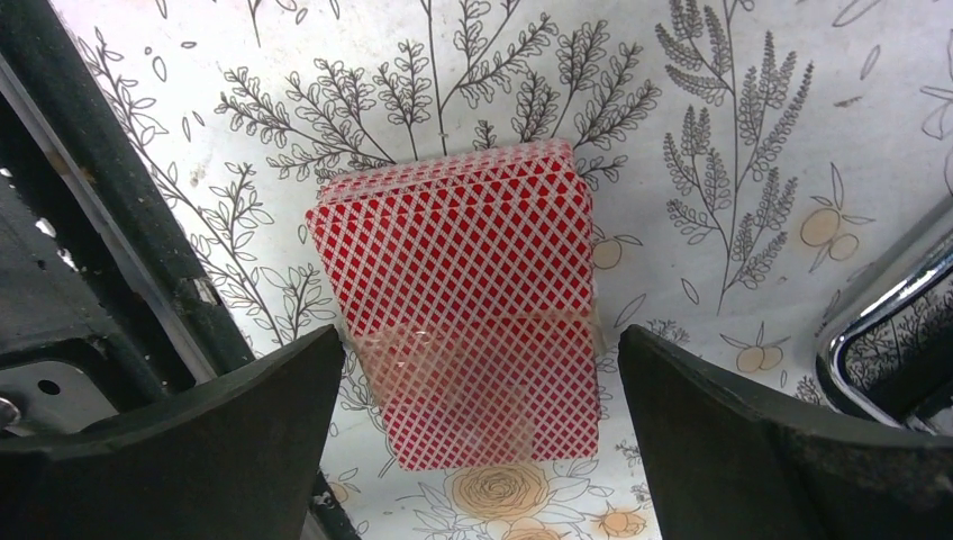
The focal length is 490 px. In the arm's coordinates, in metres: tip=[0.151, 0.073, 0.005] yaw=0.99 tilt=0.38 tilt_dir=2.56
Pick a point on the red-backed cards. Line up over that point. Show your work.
Red-backed cards: pixel (461, 281)
Going straight down, the gripper lands at: (478, 335)
Error right in the image ≈ -0.003 m
Error up in the image ≈ 0.029 m
Image right, in the arm's axes = (cos(yaw), sin(yaw)) = (cos(0.99), sin(0.99)) = (0.549, 0.836)
Image up, in the arm's axes = (-sin(yaw), cos(yaw)) = (-0.836, 0.549)
Move = error right · image right + error up · image up = -0.003 · (0.549, 0.836) + 0.029 · (-0.836, 0.549) = (-0.026, 0.013) m
New position = tip + move = (0.151, 0.073) + (-0.026, 0.013) = (0.125, 0.086) m
Distance to move = √((-0.026)² + 0.013²) = 0.029 m
Lined up before moving (within 0.02 m)? 0.029 ≥ 0.02, so no
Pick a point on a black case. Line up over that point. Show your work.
Black case: pixel (888, 338)
Going straight down, the gripper lands at: (478, 335)
Error right in the image ≈ 0.130 m
Error up in the image ≈ -0.003 m
Image right, in the arm's axes = (cos(yaw), sin(yaw)) = (cos(0.99), sin(0.99)) = (0.549, 0.836)
Image up, in the arm's axes = (-sin(yaw), cos(yaw)) = (-0.836, 0.549)
Move = error right · image right + error up · image up = 0.130 · (0.549, 0.836) + (-0.003) · (-0.836, 0.549) = (0.074, 0.107) m
New position = tip + move = (0.151, 0.073) + (0.074, 0.107) = (0.225, 0.180) m
Distance to move = √(0.074² + 0.107²) = 0.130 m
Lined up before moving (within 0.02 m)? 0.130 ≥ 0.02, so no
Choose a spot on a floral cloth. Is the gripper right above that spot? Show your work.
Floral cloth: pixel (731, 113)
Going straight down, the gripper lands at: (478, 335)
Error right in the image ≈ 0.063 m
Error up in the image ≈ 0.066 m
Image right, in the arm's axes = (cos(yaw), sin(yaw)) = (cos(0.99), sin(0.99)) = (0.549, 0.836)
Image up, in the arm's axes = (-sin(yaw), cos(yaw)) = (-0.836, 0.549)
Move = error right · image right + error up · image up = 0.063 · (0.549, 0.836) + 0.066 · (-0.836, 0.549) = (-0.021, 0.089) m
New position = tip + move = (0.151, 0.073) + (-0.021, 0.089) = (0.130, 0.162) m
Distance to move = √((-0.021)² + 0.089²) = 0.091 m
Lined up (within 0.02 m)? 0.091 ≥ 0.02, so no
